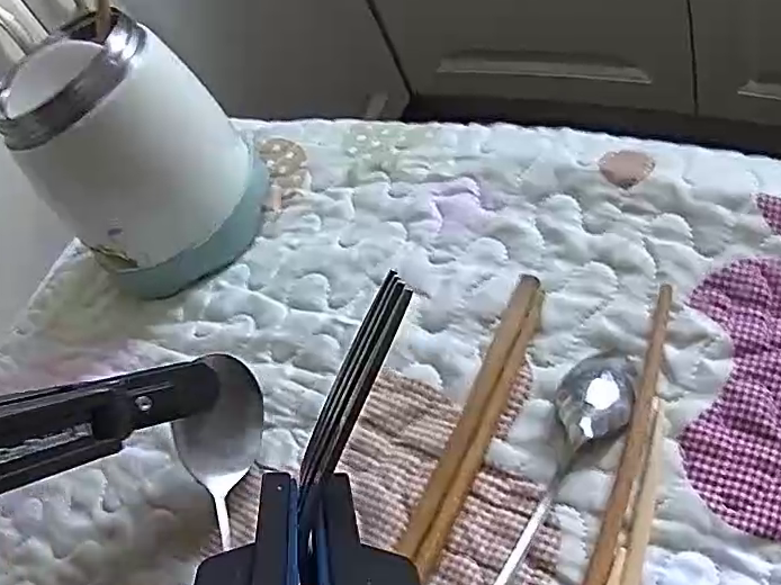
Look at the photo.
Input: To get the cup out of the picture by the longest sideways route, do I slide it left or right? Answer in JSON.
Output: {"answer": "right"}
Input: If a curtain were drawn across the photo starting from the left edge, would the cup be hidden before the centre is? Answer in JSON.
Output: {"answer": "yes"}
